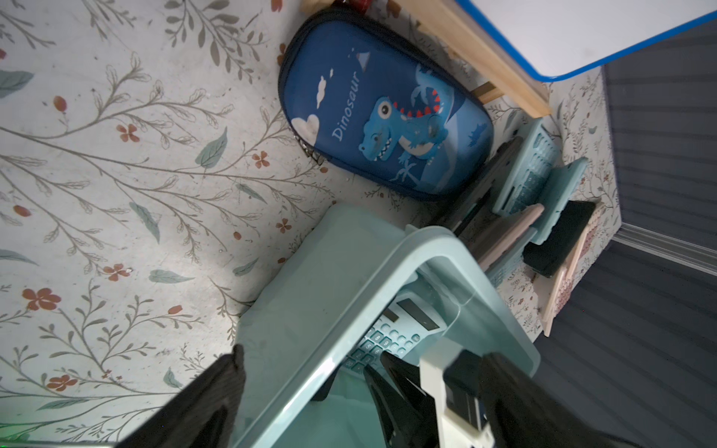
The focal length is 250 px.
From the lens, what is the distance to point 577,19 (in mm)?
160

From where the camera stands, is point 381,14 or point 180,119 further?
point 381,14

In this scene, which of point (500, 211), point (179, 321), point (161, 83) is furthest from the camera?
point (500, 211)

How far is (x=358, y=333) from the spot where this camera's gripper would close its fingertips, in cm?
3.8

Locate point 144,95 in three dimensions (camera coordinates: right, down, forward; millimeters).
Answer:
(-145, -81, 171)

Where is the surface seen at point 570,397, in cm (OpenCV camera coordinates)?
(53.8, 41.1, 63.6)

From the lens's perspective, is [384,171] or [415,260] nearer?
[415,260]

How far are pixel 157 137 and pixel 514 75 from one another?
26.9 centimetres

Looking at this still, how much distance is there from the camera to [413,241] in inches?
5.24

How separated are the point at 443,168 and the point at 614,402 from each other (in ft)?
2.449

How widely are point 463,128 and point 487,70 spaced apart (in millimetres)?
69

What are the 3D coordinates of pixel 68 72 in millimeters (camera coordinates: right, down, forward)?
(-175, -86, 152)

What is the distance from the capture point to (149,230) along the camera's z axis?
20.0cm

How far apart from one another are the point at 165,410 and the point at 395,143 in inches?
8.53

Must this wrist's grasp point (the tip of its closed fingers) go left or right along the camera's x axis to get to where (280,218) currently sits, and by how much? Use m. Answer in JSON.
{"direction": "left", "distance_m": 0.075}

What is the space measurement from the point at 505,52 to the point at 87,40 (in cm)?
27.6

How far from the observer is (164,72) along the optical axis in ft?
0.562

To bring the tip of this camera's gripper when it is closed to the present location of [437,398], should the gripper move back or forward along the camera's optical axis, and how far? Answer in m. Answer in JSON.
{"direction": "forward", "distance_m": 0.086}

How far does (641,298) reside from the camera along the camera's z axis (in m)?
0.632

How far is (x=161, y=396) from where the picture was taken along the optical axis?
254 mm

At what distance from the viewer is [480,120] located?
25.3cm

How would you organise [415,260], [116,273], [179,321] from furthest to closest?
1. [179,321]
2. [116,273]
3. [415,260]

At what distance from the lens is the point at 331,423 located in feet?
0.876

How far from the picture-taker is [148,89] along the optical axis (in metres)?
0.171

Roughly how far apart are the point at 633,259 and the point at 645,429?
1.218 ft

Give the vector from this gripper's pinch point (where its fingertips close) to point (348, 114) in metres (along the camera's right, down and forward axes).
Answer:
(-0.008, -0.132, 0.107)

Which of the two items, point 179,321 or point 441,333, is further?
point 441,333
